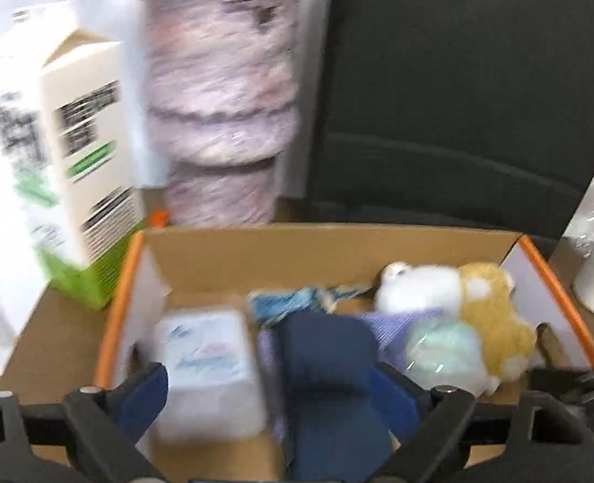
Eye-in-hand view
Prompt: need distance the spot at pixel x=501, y=154 to the spot at pixel x=356, y=426
[1] 17.1cm
[2] 24.8cm
Response: 2

Prompt: Is the spot at pixel x=561, y=124 more distant from the camera than 19cm?
[1] Yes
[2] No
Response: 1

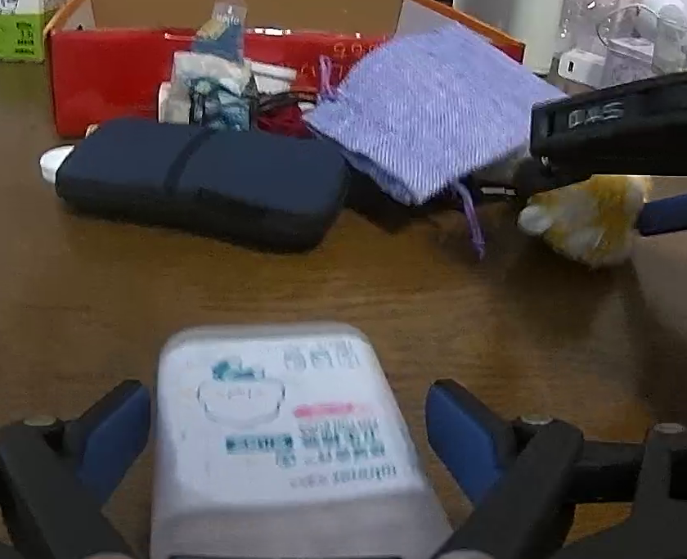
Prompt: need distance the spot at pixel x=99, y=205 to the spot at pixel x=307, y=543
[1] 10.6cm
[2] 22.3cm
Response: 2

Prompt: Is the spot at pixel x=650, y=396 more distant from the camera than 50cm?
[1] Yes
[2] No
Response: 2

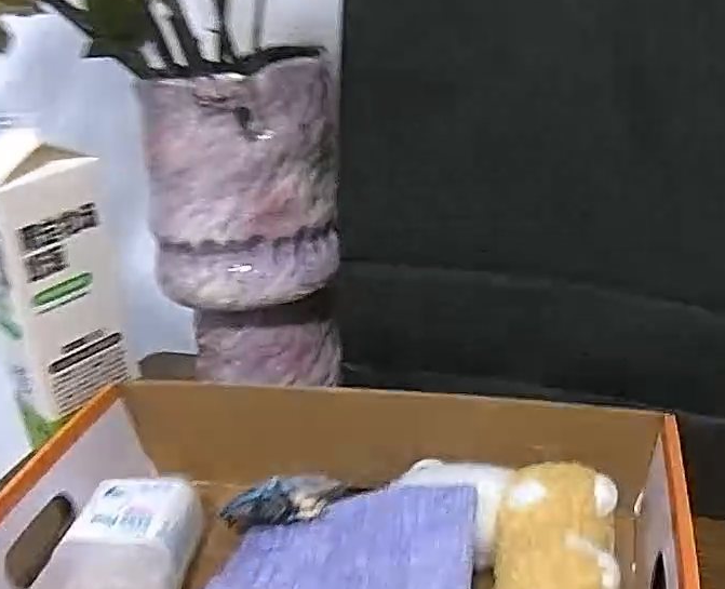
Prompt: need distance the spot at pixel x=694, y=367 to the spot at pixel x=583, y=297
[1] 7.1cm
[2] 4.3cm
Response: 1

Prompt: Is the spot at pixel x=694, y=367 more distant from the camera than 20cm?
[1] No
[2] Yes
Response: 2

